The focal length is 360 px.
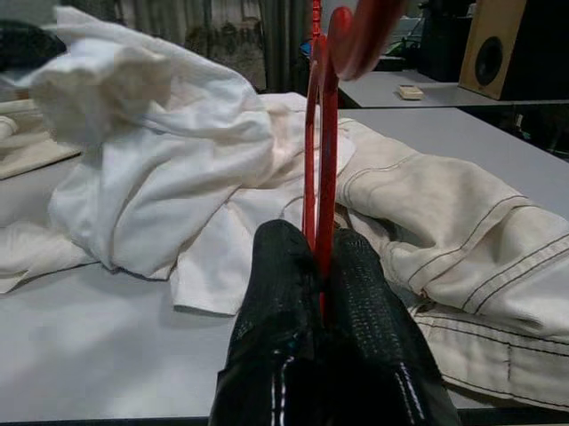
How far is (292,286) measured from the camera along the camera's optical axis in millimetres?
65

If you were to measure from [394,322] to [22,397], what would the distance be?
0.235 metres

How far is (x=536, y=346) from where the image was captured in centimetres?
17.2

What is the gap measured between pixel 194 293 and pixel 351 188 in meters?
0.158

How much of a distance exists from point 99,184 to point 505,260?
29.0 centimetres

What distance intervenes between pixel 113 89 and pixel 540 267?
29.6 cm

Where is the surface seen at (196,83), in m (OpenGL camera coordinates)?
(-0.069, 0.104, -0.297)

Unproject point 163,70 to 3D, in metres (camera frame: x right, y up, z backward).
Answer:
(-0.090, 0.108, -0.278)

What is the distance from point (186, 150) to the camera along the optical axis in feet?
0.920

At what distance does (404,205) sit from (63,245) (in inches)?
10.95

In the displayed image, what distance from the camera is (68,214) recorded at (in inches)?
12.04

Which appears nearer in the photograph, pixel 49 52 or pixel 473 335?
pixel 473 335

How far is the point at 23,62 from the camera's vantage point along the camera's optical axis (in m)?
0.248

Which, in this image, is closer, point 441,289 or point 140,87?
point 441,289

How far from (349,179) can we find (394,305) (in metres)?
0.271

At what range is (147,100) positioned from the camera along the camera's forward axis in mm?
283

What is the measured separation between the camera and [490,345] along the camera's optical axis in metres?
0.188

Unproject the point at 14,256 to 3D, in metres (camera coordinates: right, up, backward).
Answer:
(-0.217, -0.037, -0.297)

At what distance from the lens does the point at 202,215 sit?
0.289 metres

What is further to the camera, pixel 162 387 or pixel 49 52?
pixel 49 52

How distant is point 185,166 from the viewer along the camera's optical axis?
0.930ft
